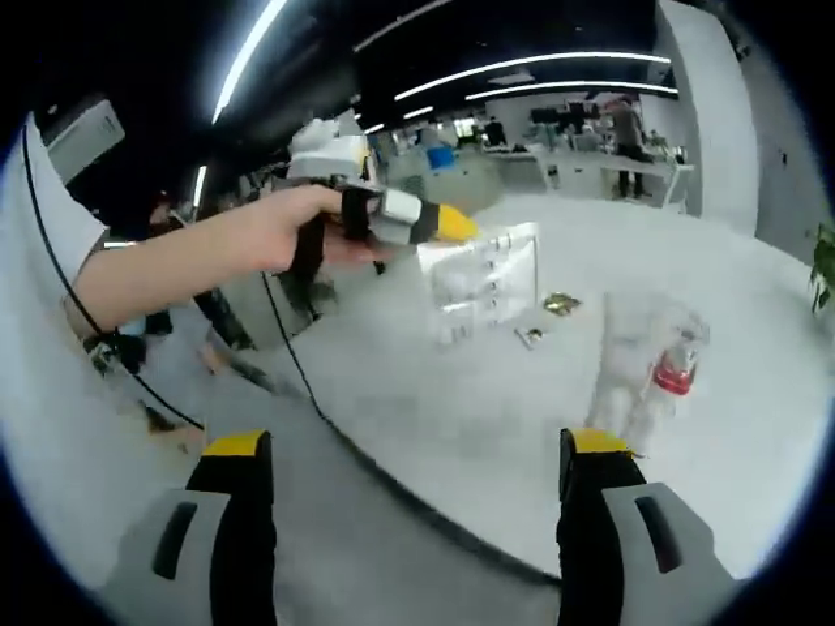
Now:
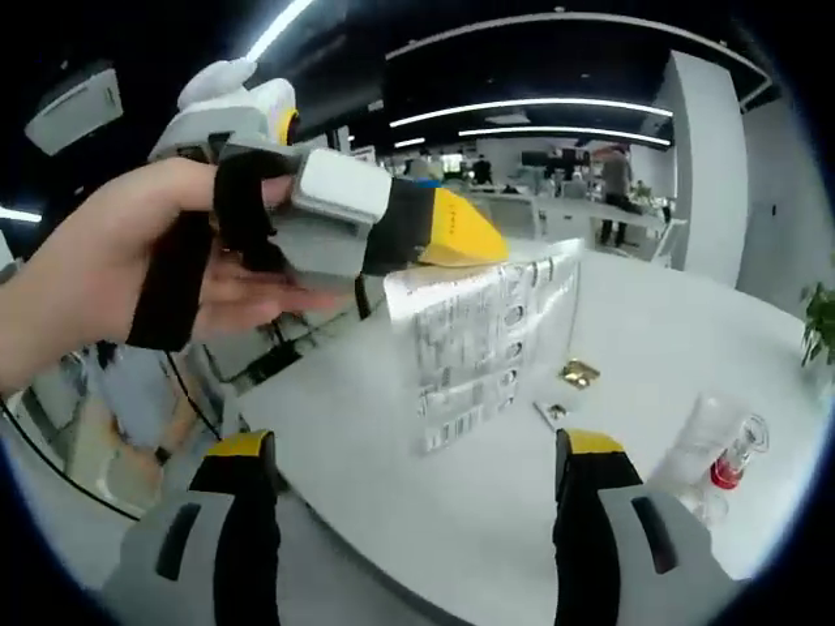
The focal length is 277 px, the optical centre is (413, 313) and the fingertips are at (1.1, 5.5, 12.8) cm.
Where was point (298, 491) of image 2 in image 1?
[328, 415]
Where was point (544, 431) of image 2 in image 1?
[523, 350]
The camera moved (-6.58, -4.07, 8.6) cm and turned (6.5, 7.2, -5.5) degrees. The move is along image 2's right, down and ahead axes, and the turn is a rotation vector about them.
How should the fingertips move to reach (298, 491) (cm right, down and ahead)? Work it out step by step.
In image 1: (328, 415)
Lens distortion: too large to triangulate
Depth ≈ 26.2 cm
Right of the camera ≈ -13.9 cm
Down from the camera ≈ 21.4 cm
Offset = (right, down, depth) - fingertips = (-13.9, 21.4, 26.2) - (1.1, 5.5, 12.8) = (-15.0, 15.9, 13.4) cm
Between the fingers? no
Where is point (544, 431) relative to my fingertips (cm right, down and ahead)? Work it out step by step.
In image 1: (523, 350)
Lens distortion: too large to triangulate
Depth ≈ 30.5 cm
Right of the camera ≈ 16.9 cm
Down from the camera ≈ 15.1 cm
Offset = (right, down, depth) - fingertips = (16.9, 15.1, 30.5) - (1.1, 5.5, 12.8) = (15.8, 9.6, 17.7) cm
Between the fingers? no
